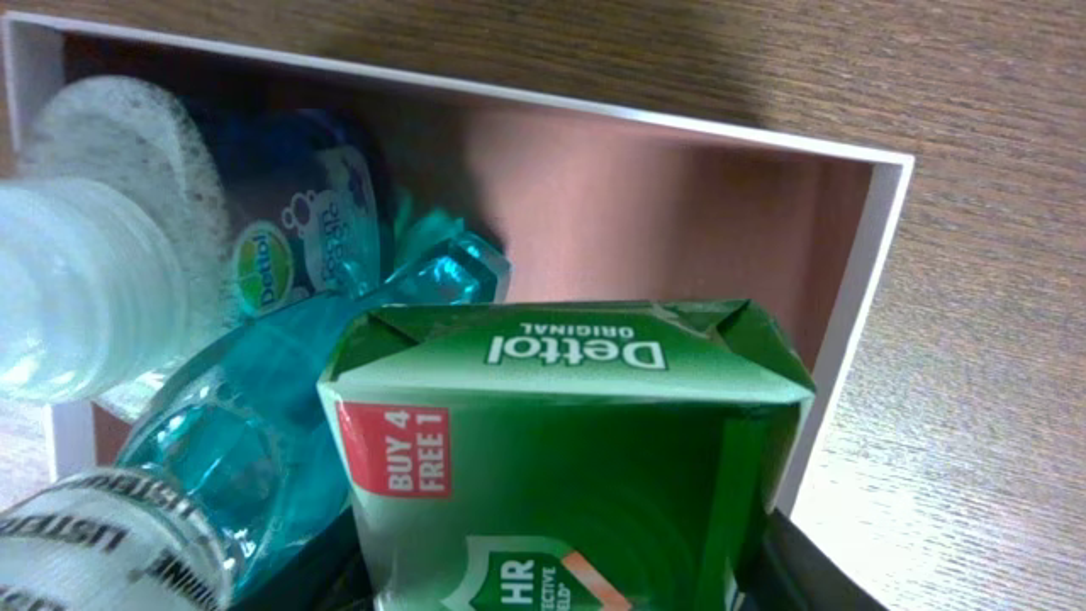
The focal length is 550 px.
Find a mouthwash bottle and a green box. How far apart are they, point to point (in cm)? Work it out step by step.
Mouthwash bottle: pixel (163, 532), depth ~ 7.5 cm
Green box: pixel (567, 431), depth ~ 5.7 cm
Offset across the image ~ 5.8 cm
Depth offset = 7.5 - 5.7 = 1.8 cm
Total distance = sqrt(offset across the image**2 + depth offset**2) = sqrt(5.8**2 + 1.8**2) = 6.1 cm
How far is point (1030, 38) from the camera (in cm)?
17.1
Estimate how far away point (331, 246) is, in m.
0.165
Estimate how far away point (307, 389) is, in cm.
9.4
